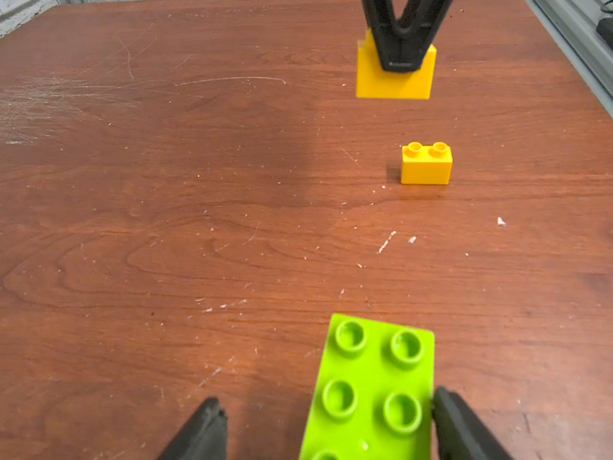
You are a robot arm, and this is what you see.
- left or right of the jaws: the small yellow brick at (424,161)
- Right
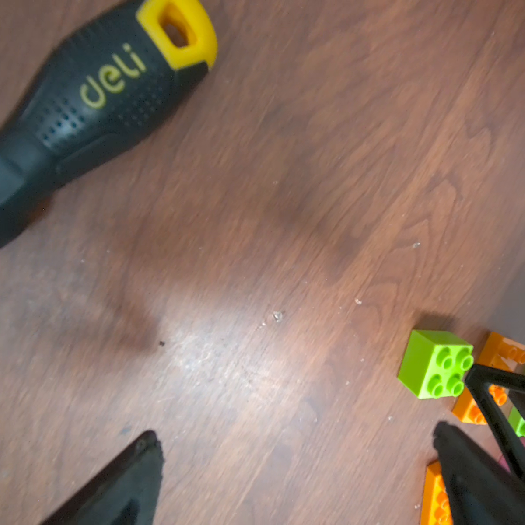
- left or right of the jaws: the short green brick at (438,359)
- Right
